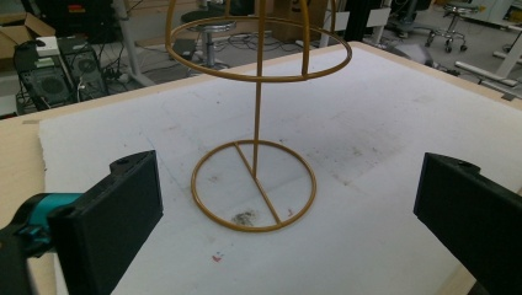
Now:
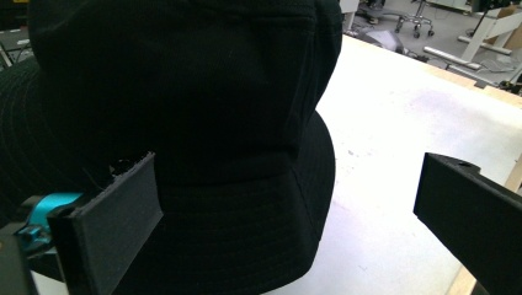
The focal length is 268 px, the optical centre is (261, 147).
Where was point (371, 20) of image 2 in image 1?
[400, 33]
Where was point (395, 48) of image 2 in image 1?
[425, 62]
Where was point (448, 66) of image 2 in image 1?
[481, 82]
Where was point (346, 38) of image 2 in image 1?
[373, 50]
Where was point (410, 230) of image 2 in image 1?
hidden
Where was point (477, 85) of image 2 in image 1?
[504, 97]
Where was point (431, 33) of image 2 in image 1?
[464, 48]
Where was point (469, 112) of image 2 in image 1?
[493, 121]
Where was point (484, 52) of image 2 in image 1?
[520, 68]
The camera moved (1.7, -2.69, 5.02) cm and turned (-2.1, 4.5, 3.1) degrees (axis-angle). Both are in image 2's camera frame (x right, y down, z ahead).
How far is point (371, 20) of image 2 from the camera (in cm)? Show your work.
Match in image 1: (400, 33)
Lens distortion: small
With the camera's turn undone = (400, 33) rotated by (2.1, -4.5, -3.1) degrees = (370, 19)
Parallax in x = 370 - 371 = -1 px, too small to triangulate
Estimated depth ~ 320.3 cm
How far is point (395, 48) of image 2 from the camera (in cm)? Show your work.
Match in image 1: (425, 62)
Lens distortion: small
With the camera's turn undone = (425, 62) rotated by (2.1, -4.5, -3.1) degrees = (394, 47)
Parallax in x = 394 - 395 = -1 px, too small to triangulate
Estimated depth ~ 195.9 cm
